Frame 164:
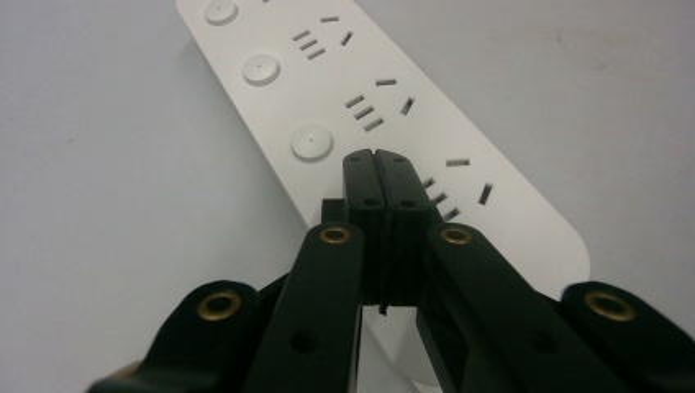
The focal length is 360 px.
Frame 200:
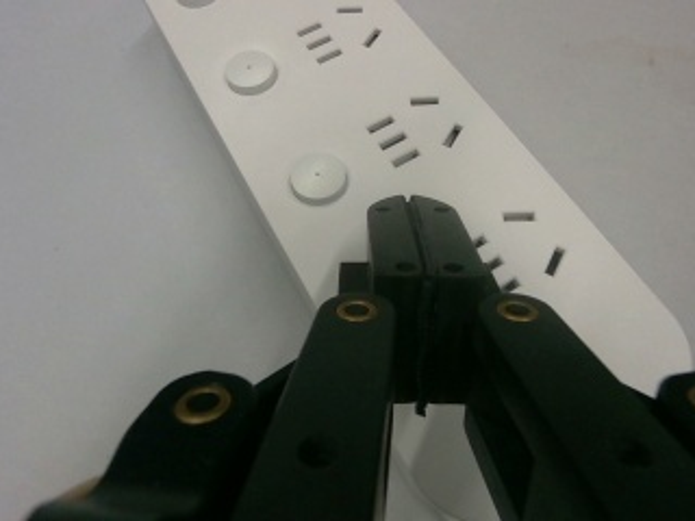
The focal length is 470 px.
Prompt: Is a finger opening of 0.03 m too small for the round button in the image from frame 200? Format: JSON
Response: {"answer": false}

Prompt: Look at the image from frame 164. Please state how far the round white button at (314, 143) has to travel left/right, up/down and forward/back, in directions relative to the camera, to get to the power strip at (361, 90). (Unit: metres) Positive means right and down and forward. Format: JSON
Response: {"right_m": 0.017, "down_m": -0.021, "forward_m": 0.007}

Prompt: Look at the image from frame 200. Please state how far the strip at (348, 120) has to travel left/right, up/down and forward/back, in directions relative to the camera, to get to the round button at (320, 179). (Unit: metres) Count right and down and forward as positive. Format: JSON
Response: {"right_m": -0.007, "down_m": 0.017, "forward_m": -0.008}

